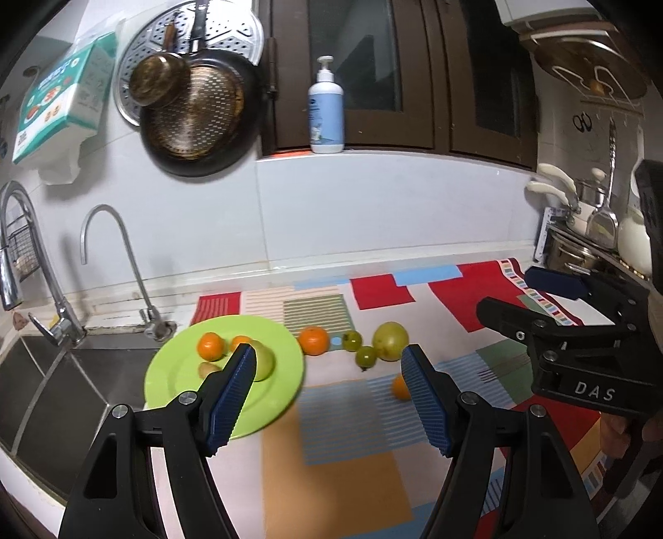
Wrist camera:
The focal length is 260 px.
Q1. What is the distance between the camera and the surface at <181, 411>?
A1. 0.065 meters.

Q2. Roughly how far is the surface at <414, 485> from the surface at <515, 218> in the actual scene?
A2. 0.637 meters.

Q3. camera to the surface at <414, 485> distance pls
A3. 0.170 meters.

